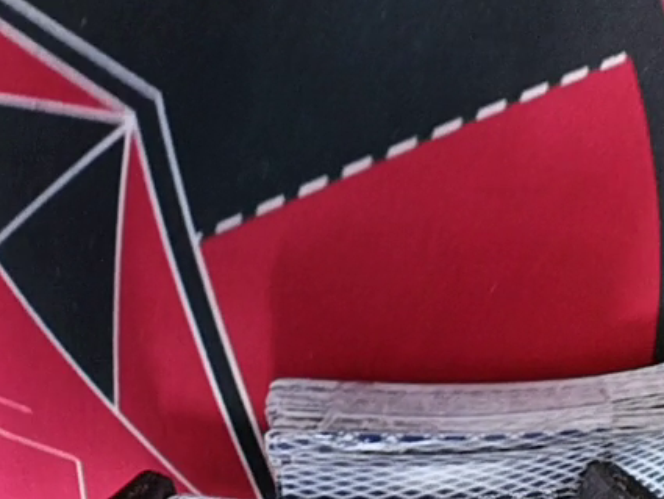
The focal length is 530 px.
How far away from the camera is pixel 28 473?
0.111 meters

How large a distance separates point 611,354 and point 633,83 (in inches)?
2.01

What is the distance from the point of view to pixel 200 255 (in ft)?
0.290

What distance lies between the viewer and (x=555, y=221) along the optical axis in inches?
3.28

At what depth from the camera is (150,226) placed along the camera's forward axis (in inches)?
3.43

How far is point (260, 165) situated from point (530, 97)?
44 mm

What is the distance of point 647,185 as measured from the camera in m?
0.080

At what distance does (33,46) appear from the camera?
7.7cm

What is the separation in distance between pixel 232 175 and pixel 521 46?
0.164 feet

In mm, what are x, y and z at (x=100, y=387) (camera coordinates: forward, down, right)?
(99, 28, -47)

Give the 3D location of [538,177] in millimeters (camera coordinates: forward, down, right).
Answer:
(81, -12, 33)

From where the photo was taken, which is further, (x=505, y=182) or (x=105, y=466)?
(x=105, y=466)

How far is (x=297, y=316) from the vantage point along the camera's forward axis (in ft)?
0.300

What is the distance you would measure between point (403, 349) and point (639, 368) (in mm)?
49

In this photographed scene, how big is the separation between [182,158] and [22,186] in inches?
1.29

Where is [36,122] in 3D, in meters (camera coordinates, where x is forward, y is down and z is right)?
(0.082, -0.021, -0.052)

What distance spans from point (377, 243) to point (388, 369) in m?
0.024

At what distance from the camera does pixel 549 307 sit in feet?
0.291

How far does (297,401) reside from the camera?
9.3 cm

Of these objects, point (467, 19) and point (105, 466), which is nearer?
point (467, 19)
